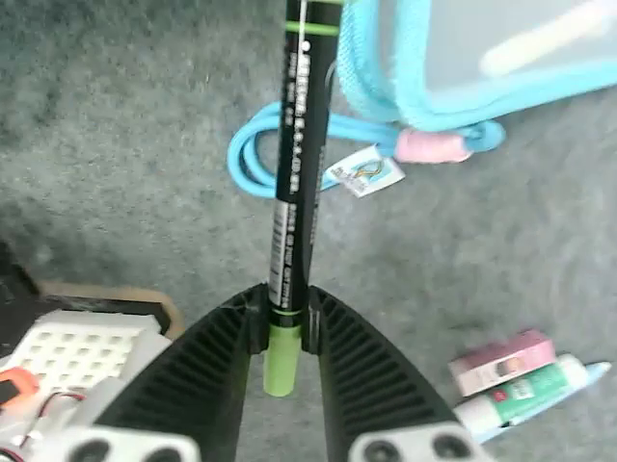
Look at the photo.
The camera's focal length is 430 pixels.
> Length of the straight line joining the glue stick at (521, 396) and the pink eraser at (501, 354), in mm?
31mm.
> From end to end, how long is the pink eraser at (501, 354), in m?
0.063m.
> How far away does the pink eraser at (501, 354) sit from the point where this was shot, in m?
0.263m.
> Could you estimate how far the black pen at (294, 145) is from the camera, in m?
0.104m.
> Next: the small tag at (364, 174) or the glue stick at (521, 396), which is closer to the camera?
The small tag.
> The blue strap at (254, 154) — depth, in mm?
218mm.
